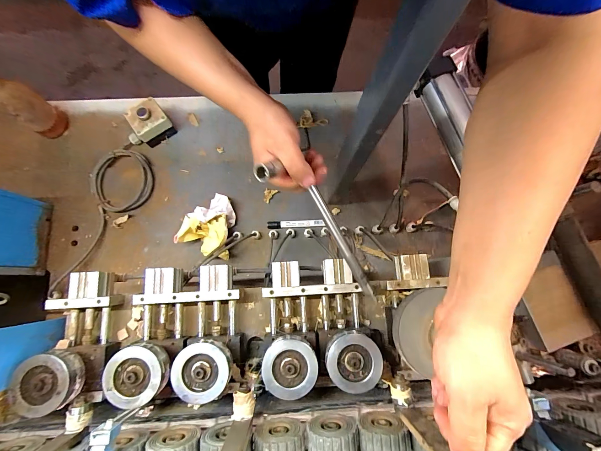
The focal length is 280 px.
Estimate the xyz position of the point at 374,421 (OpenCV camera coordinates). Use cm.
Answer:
(9.1, 24.0, 34.4)

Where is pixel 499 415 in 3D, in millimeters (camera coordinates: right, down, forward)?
(152, 145, 215)

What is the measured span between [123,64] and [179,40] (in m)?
1.43

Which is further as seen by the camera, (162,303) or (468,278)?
(162,303)

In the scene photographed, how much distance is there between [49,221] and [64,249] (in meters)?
0.07

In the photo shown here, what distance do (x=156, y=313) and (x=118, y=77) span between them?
143.3 cm

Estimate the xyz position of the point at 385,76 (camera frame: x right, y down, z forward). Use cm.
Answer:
(7.8, -13.7, 25.8)

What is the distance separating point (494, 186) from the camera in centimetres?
24.4

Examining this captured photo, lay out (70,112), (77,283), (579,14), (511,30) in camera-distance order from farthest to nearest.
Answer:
(70,112), (77,283), (511,30), (579,14)

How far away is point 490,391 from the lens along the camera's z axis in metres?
0.21

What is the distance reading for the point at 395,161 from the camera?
65.0 centimetres

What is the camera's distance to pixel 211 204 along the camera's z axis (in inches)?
24.81

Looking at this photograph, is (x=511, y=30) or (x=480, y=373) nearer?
(x=480, y=373)

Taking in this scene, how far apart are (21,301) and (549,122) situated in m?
0.83

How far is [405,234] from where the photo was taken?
652mm

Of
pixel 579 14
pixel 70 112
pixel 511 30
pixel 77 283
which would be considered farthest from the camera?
pixel 70 112

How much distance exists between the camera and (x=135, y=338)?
0.46 metres

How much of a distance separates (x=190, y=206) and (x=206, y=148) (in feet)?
0.48

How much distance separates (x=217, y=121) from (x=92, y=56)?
1192 mm

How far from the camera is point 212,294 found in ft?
1.44

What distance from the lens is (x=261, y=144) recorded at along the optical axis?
332mm

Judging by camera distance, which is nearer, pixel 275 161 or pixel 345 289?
pixel 275 161

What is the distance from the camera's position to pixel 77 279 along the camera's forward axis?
43.6 cm
